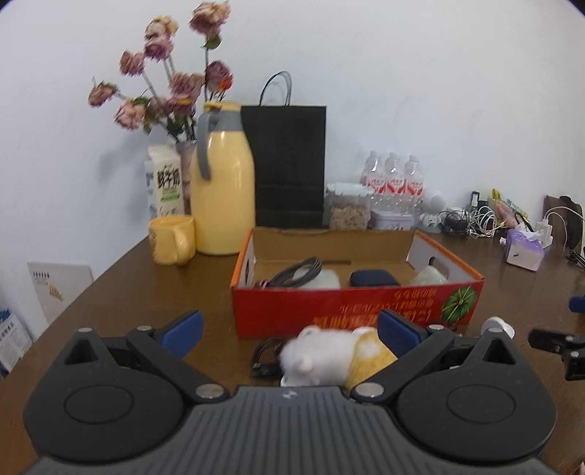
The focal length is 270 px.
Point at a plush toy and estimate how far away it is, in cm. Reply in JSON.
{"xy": [320, 357], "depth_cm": 21.1}
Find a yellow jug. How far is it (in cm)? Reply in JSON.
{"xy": [222, 164], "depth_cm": 49.7}
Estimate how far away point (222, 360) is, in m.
0.271
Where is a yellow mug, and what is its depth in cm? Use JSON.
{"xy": [171, 235], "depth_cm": 47.4}
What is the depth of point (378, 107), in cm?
69.8
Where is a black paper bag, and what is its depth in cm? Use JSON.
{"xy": [285, 136], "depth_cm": 62.1}
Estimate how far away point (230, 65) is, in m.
0.638
